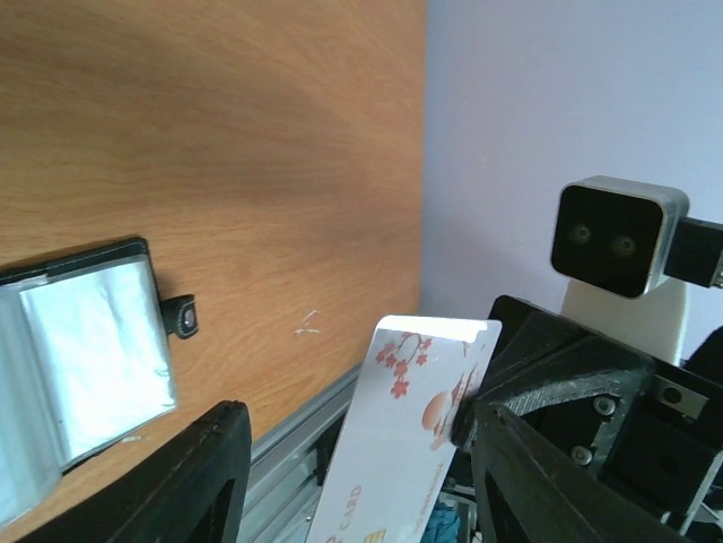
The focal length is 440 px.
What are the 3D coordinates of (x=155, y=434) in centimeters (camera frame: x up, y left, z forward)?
(-10.1, 12.3, 26.6)

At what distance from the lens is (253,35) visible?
32.5 centimetres

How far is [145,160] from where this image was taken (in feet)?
0.81

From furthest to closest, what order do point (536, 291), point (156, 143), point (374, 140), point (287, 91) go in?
point (536, 291) > point (374, 140) > point (287, 91) > point (156, 143)

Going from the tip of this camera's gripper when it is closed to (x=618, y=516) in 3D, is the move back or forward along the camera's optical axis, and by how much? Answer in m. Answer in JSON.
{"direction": "back", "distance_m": 0.042}

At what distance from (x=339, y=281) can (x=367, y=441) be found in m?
0.36

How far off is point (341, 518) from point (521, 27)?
0.76m

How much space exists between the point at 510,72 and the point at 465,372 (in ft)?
2.26

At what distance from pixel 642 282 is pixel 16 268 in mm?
259

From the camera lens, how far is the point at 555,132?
679 mm

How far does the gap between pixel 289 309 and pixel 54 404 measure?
21.0 cm

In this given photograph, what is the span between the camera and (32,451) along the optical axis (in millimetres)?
192

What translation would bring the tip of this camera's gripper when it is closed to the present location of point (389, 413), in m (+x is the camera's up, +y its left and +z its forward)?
(-0.005, -0.008, 0.024)

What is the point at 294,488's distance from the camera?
41.6 cm

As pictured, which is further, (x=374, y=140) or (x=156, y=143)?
(x=374, y=140)

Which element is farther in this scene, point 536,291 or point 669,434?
point 536,291

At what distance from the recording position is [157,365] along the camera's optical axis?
249 millimetres

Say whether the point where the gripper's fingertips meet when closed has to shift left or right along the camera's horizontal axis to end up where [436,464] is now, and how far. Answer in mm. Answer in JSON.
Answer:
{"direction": "right", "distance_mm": 23}

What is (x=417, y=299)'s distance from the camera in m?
0.76

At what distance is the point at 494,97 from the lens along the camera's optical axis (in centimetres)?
70.8

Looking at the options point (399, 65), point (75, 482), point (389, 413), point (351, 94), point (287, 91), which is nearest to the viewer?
point (389, 413)

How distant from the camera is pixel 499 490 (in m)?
0.08

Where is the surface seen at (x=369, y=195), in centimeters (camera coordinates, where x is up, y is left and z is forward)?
(8.9, -1.5, 54.1)

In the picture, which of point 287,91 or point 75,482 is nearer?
point 75,482

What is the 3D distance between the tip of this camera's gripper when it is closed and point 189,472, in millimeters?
38

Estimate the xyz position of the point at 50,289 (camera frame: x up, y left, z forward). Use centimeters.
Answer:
(-0.9, 13.9, 19.7)

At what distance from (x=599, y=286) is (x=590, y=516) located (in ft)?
0.49
